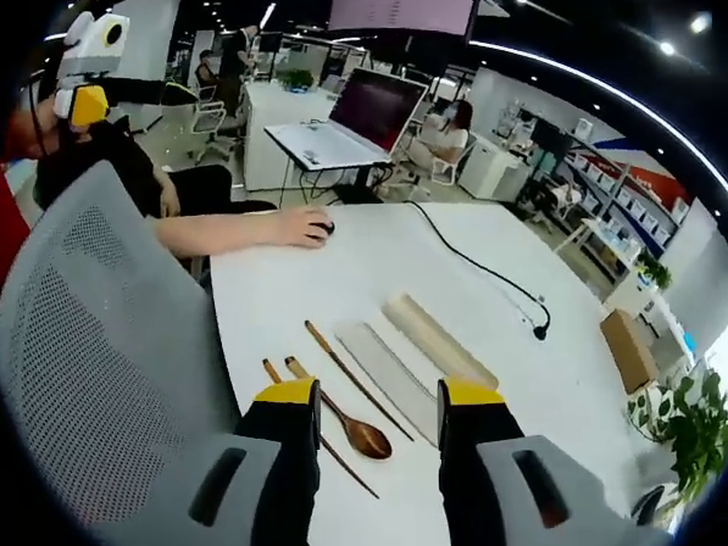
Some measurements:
Prompt: what is distance of the white rectangular table seen at column 277, row 300 to the camera
Answer in cm. Write numbers in words.
Response: Forty centimetres

Prompt: For this image, determine the depth of point column 482, row 351. Answer in cm. Write numbers in words.
Response: Forty-two centimetres

Prompt: Please estimate how far the pale oblong cutlery case seen at column 392, row 367 lies from the brown wooden spoon seen at column 343, row 418. Answer in cm. Write numbers in words.
Response: Eleven centimetres

Prompt: depth from camera for the brown wooden spoon seen at column 343, row 418
Answer in cm. Write numbers in words.
Response: Twenty-nine centimetres

Prompt: Kindly provide the distance between point column 210, row 223 and point column 576, row 151. Answer in cm. Write numbers in words.
Response: Six hundred twenty-six centimetres

Prompt: Where along the depth axis is point column 493, row 151, counting from the camera? Answer in cm. Write numbers in words.
Response: Three hundred one centimetres

Prompt: depth check: the pale oblong cutlery case seen at column 392, row 367 vs point column 576, row 151, which is farther
Response: Point column 576, row 151

